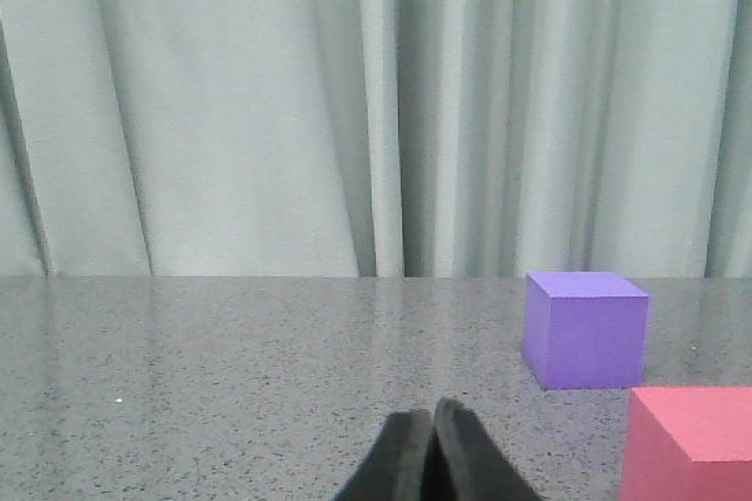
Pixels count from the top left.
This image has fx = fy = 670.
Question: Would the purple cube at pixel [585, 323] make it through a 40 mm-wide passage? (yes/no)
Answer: no

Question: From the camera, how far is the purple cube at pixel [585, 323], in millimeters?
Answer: 405

